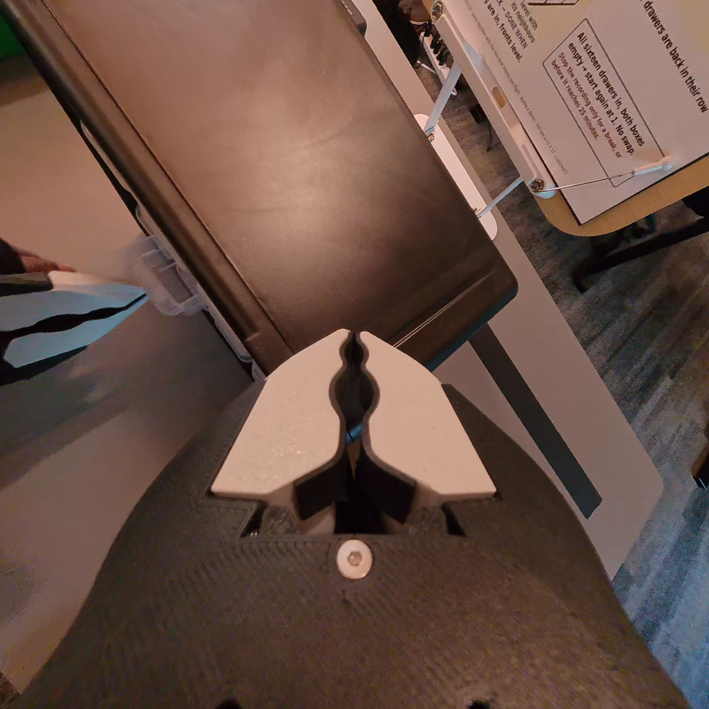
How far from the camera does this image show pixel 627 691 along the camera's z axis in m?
0.038

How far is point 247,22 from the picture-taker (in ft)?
0.501

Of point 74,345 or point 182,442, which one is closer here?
point 74,345

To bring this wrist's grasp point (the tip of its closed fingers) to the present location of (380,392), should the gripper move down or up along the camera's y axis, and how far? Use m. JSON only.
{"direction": "down", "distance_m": 0.020}

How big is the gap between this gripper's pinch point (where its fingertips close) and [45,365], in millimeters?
233

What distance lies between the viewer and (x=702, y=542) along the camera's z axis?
160.5 cm

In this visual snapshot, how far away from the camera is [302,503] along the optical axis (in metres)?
0.068

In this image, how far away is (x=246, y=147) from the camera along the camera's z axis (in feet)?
0.469

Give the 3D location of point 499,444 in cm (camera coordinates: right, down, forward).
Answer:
(3.7, 2.3, 7.6)

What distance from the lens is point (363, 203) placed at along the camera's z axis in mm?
160

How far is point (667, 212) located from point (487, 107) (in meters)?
2.596

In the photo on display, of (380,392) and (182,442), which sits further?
(182,442)

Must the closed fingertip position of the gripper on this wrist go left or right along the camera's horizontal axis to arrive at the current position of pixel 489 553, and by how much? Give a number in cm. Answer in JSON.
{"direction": "right", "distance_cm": 2.3}

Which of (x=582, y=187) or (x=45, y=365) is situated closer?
(x=45, y=365)

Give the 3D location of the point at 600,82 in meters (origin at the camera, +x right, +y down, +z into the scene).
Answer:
(0.202, -0.223, 0.244)

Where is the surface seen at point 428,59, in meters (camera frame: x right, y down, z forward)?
(0.365, -1.448, 1.461)

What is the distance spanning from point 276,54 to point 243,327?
0.147m

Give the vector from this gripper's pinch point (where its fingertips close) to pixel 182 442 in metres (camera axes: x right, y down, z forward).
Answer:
(-0.174, 0.098, 0.157)

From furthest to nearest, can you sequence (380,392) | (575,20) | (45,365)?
(575,20), (45,365), (380,392)

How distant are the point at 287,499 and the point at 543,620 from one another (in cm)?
4.8

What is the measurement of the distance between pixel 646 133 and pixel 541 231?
159.1 centimetres

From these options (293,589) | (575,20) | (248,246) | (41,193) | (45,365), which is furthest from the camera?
(41,193)

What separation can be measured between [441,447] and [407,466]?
1.1 centimetres

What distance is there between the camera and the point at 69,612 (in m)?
0.256

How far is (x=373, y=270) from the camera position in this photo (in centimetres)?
15.7

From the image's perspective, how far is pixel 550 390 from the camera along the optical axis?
0.474 m

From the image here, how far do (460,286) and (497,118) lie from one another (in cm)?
23.5
